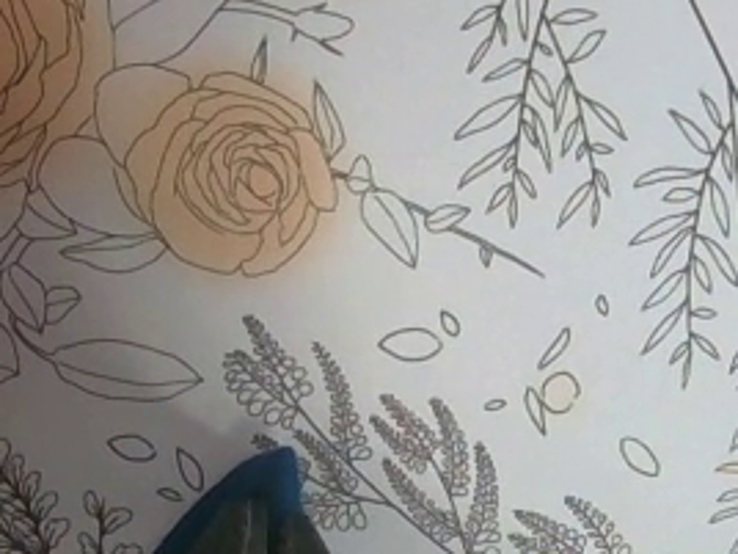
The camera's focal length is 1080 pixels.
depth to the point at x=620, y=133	15.7 centimetres
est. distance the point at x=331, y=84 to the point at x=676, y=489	7.9 centimetres
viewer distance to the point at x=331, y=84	14.9 centimetres
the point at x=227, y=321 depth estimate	15.0 centimetres
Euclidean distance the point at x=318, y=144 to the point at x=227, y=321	2.7 centimetres
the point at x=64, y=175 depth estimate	14.4 centimetres
